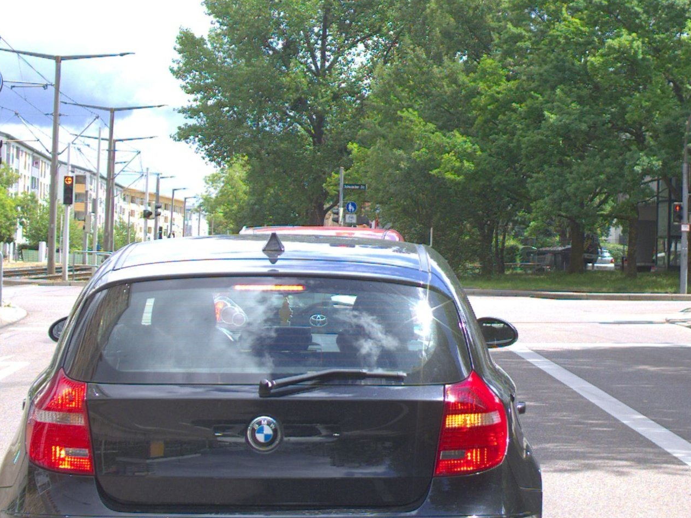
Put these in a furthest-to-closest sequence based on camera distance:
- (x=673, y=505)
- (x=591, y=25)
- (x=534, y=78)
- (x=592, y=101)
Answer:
(x=534, y=78), (x=591, y=25), (x=592, y=101), (x=673, y=505)

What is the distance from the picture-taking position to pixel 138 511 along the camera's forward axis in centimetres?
540

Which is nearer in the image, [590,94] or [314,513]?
[314,513]

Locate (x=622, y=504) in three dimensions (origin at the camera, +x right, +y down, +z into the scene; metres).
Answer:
(1.48, 1.30, 9.97)

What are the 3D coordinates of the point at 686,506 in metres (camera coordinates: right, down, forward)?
(1.82, 1.31, 9.97)

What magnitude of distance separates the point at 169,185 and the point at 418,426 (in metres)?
62.0

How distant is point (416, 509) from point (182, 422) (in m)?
0.71

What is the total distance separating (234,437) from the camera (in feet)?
17.5

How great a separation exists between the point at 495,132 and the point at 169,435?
64.3m

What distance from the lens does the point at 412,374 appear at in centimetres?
578

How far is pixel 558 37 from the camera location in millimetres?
67997

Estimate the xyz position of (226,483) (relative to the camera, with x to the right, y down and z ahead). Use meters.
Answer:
(-0.34, 0.63, 5.27)

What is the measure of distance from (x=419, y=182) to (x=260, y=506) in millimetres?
64124

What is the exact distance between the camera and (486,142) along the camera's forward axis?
6462cm

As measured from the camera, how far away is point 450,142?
212 ft

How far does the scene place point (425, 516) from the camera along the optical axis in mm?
5287

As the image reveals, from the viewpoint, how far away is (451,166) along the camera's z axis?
69.7 metres

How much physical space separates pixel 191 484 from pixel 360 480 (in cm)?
48

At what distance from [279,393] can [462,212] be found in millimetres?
63092

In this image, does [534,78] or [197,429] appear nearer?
[197,429]

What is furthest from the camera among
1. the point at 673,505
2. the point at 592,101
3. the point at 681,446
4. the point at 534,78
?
the point at 534,78

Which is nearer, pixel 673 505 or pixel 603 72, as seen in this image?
pixel 673 505

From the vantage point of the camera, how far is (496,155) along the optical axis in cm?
6384
